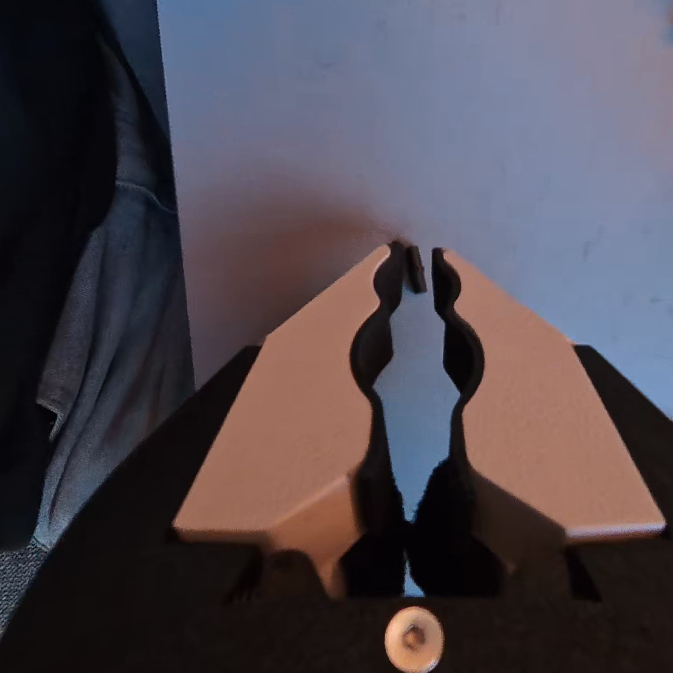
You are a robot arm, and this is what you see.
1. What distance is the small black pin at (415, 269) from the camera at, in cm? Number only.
16.4
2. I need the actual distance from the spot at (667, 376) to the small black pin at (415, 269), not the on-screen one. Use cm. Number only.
9.4
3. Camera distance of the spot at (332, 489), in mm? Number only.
71
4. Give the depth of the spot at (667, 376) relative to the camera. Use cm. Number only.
15.0
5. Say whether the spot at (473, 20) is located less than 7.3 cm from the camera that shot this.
No
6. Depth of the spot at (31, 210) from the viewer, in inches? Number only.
10.1
